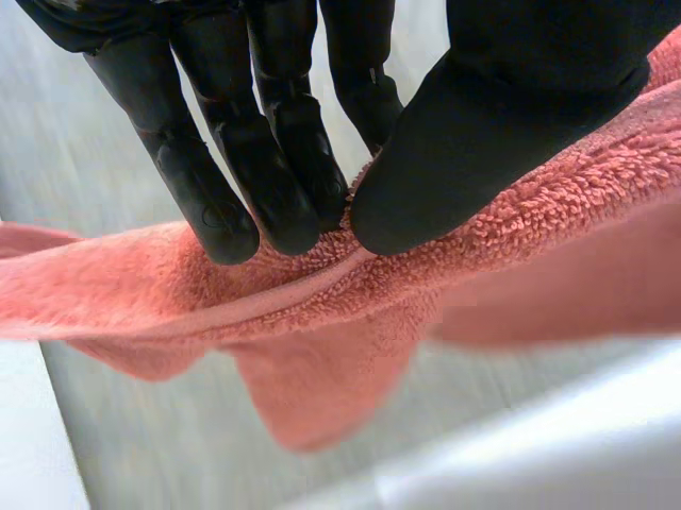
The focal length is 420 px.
**Question:** Range to point (37, 385), in centimetres?
**Answer:** 51.5 centimetres

**Question:** distance camera point (619, 441)
I need it in centimetres.
**Answer:** 42.1 centimetres

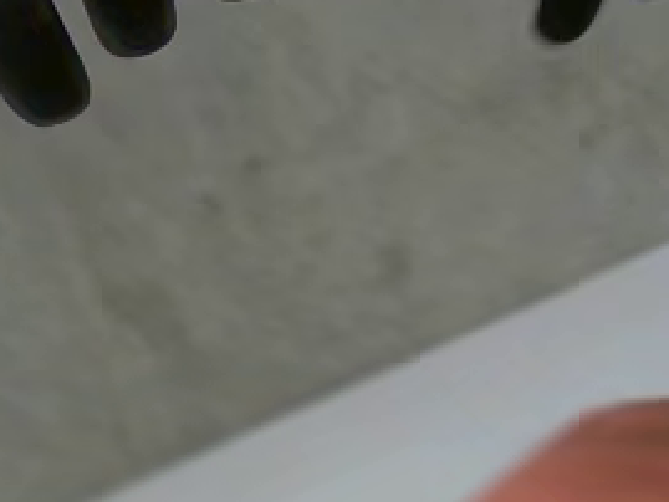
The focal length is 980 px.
**Question:** Range to point (125, 229), in centimetres?
**Answer:** 64.0 centimetres

**Question:** distance camera point (180, 433)
I need it in centimetres.
**Answer:** 64.8 centimetres

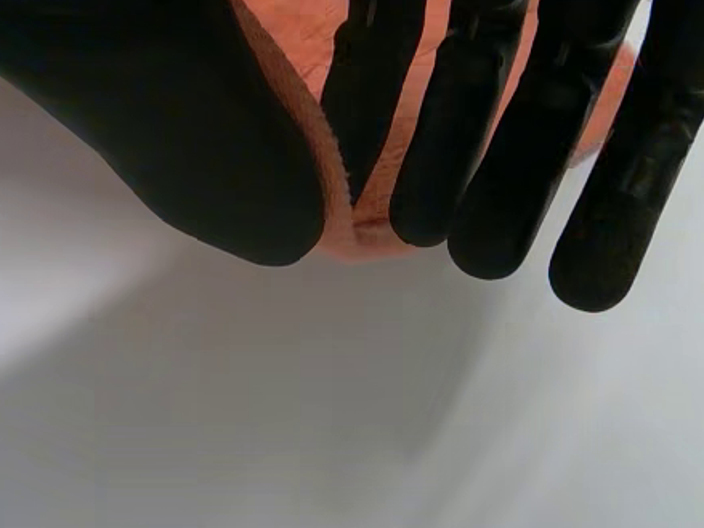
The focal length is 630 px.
**Question:** Range to point (656, 522), in centimetres?
**Answer:** 22.8 centimetres

**Question:** distance camera point (664, 217)
I need it in centimetres.
**Answer:** 28.9 centimetres

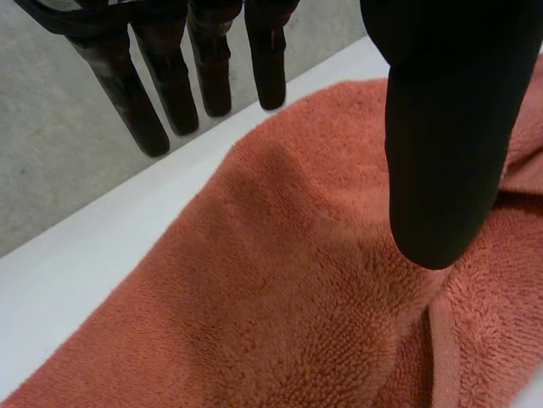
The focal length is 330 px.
**Question:** Range to point (232, 133), in centimetres?
**Answer:** 62.8 centimetres

**Question:** distance camera point (1, 328)
I need it in centimetres.
**Answer:** 34.8 centimetres

